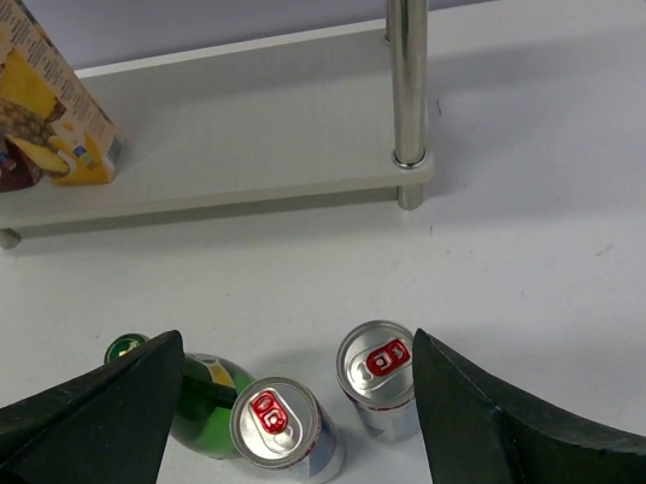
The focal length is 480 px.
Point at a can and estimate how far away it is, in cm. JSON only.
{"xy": [282, 430], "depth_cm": 26.5}
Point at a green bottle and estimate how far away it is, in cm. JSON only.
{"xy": [212, 379], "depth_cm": 30.0}
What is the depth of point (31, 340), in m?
0.485
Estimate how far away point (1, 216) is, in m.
0.482
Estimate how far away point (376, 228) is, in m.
0.464
